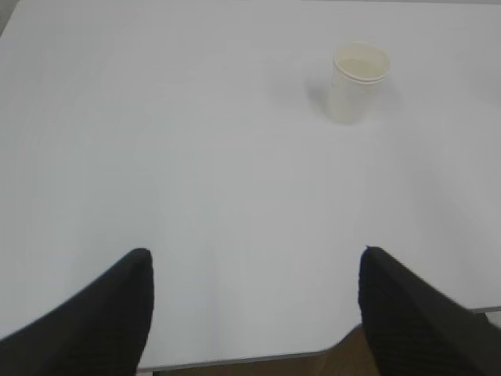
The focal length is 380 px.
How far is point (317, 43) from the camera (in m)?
0.611
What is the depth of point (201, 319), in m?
0.346
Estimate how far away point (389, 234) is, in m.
0.410
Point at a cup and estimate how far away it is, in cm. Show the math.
Location: (361, 64)
Edge pixels: (334, 121), (369, 45)
Size in the image = √((369 − 334)² + (121 − 45)²) = 84 px
True size ≈ 10.1 cm
Distance = focal length × true size / size in the image = 380 × 10.1 / 84 = 45.7 cm
